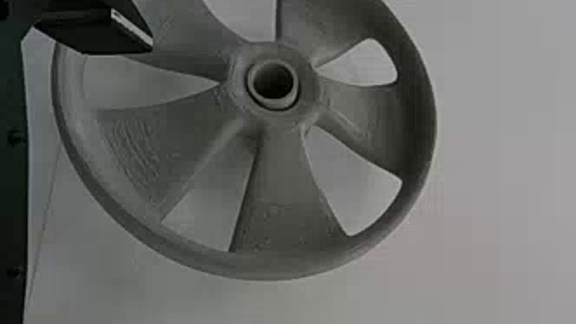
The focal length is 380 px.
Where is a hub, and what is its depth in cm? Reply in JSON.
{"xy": [271, 80], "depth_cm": 29.2}
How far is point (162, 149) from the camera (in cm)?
26.5
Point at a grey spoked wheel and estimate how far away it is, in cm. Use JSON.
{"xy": [141, 149], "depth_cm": 26.0}
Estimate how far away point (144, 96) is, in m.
0.38
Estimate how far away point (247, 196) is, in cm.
28.2
